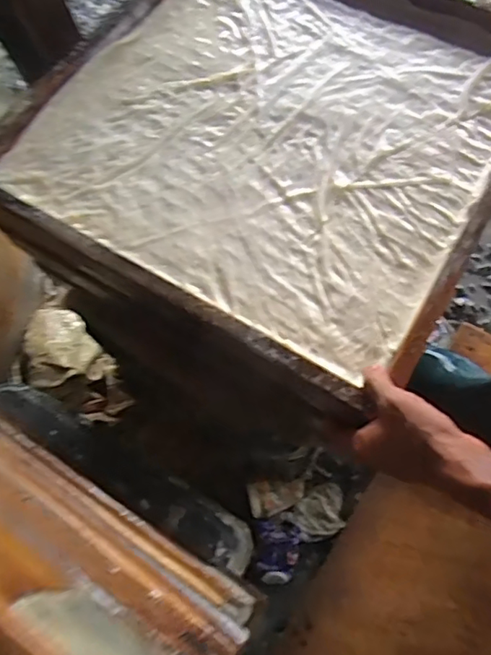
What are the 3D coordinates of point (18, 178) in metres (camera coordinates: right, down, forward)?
(-0.247, -0.169, 0.618)

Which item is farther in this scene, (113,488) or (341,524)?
(341,524)

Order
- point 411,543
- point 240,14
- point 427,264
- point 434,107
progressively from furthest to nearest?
1. point 411,543
2. point 240,14
3. point 434,107
4. point 427,264

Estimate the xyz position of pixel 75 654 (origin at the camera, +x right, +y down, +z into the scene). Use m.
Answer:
(-0.041, 0.080, 0.153)

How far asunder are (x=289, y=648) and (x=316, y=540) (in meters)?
0.160

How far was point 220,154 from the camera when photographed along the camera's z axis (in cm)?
60.1

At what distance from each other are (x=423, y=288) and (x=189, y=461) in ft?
1.947

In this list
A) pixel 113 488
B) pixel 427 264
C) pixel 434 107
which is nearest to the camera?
pixel 427 264

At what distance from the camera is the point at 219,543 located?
0.725 metres

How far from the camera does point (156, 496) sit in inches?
30.02

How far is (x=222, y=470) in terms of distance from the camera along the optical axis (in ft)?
3.298

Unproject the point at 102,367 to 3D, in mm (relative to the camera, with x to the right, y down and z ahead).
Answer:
(-258, 67, 1070)

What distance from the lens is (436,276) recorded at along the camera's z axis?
522 millimetres

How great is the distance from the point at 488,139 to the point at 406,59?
148mm

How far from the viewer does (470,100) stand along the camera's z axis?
59.0 cm

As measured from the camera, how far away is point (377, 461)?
1.476 feet

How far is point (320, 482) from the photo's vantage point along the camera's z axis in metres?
1.019

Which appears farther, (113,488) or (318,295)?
(113,488)

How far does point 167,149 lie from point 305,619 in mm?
771

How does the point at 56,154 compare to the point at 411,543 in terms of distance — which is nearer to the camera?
the point at 56,154

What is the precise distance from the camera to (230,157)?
59.8 cm

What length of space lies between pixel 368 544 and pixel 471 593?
0.173 meters

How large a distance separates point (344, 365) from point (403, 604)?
0.604 meters
